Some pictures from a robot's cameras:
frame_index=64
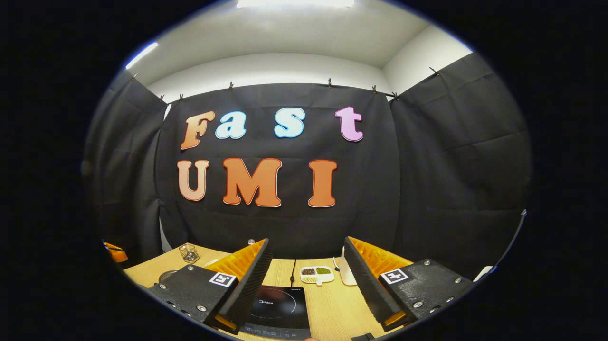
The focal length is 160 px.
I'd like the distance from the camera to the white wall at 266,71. 959 millimetres, roughly.
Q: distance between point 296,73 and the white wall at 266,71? It's about 258 millimetres.
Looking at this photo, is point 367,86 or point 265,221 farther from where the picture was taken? Farther: point 367,86
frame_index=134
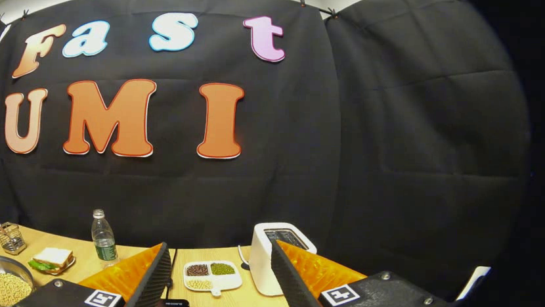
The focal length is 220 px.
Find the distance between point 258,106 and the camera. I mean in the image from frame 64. Maybe 843 millimetres.
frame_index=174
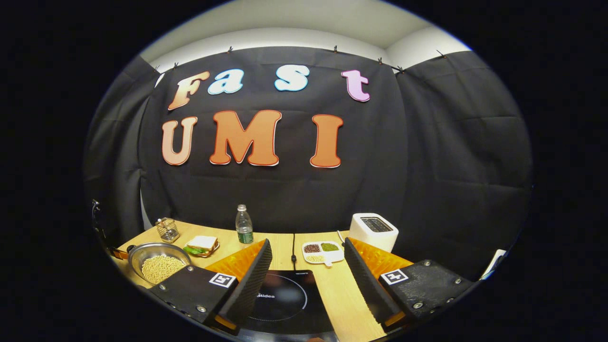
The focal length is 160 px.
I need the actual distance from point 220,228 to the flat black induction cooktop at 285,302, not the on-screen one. Close to 617 millimetres.
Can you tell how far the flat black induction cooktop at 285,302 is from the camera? Roughly 292 millimetres from the viewpoint.
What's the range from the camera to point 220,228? 752 millimetres, roughly.
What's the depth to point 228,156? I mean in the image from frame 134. I'd say 723 millimetres.
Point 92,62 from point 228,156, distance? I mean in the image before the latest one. They're about 664 millimetres apart.
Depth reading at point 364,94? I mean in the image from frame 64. Point 364,94 sits about 866 millimetres away.
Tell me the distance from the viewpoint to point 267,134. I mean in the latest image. It's about 689 millimetres away.
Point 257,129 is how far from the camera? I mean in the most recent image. The depth is 681 millimetres.
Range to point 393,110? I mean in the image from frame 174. Its depth is about 715 millimetres.
